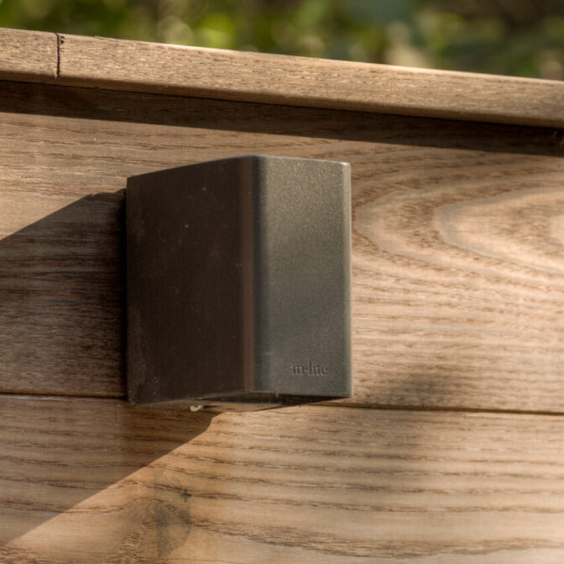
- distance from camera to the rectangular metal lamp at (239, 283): 77.1 cm
